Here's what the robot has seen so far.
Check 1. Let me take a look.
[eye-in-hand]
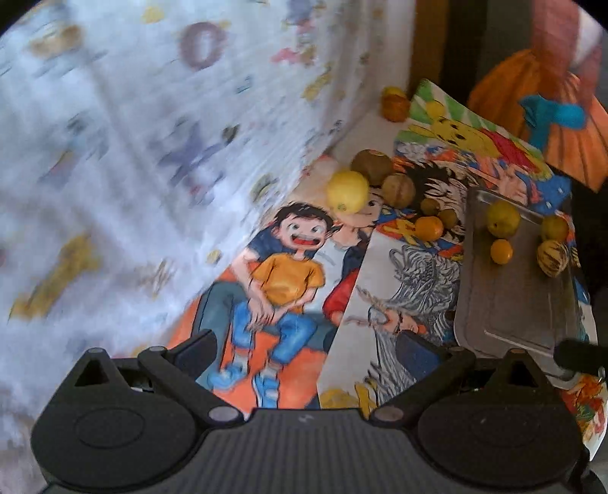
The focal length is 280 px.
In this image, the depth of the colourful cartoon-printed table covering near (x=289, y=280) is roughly 0.302 metres.
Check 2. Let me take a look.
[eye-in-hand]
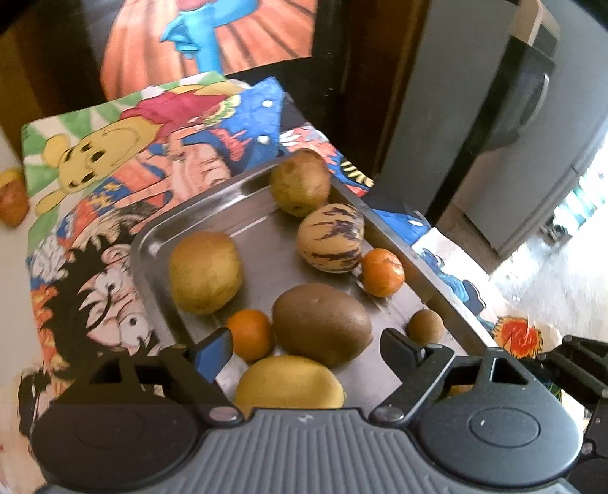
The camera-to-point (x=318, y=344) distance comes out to 0.155 metres.
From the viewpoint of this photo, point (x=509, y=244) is 0.908 metres away.
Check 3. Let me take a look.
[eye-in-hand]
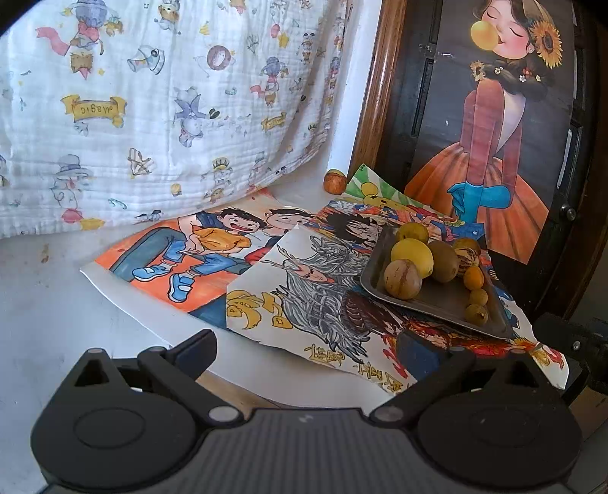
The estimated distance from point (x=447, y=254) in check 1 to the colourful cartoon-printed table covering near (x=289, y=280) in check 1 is 0.198 metres.
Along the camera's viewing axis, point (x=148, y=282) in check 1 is 0.179 metres out.
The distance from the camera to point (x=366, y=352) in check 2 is 0.194 metres.
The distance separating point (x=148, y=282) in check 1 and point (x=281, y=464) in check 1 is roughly 0.175 metres.
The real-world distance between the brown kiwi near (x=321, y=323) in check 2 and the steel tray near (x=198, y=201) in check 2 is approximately 0.165 metres.
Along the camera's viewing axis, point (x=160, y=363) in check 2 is 0.087 metres out.
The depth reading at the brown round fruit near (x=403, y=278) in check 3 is 0.301 metres.
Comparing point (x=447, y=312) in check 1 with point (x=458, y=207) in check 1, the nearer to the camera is point (x=447, y=312) in check 1.
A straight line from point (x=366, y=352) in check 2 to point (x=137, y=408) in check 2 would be 0.166 metres long.
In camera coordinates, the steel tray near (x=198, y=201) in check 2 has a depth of 0.241 metres.
